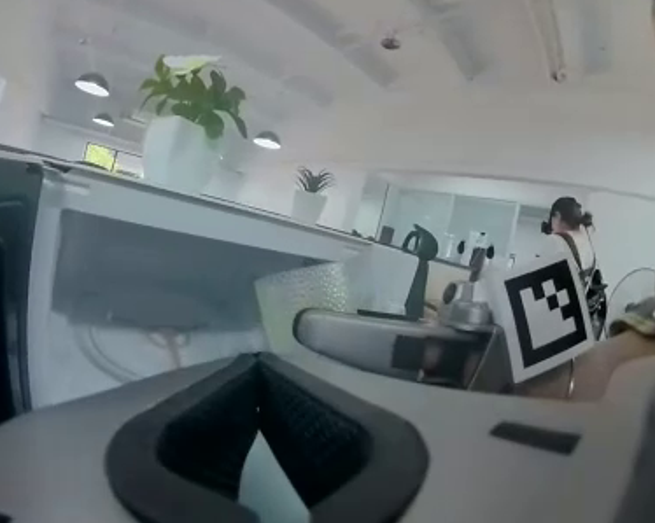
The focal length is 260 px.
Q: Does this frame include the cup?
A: Yes
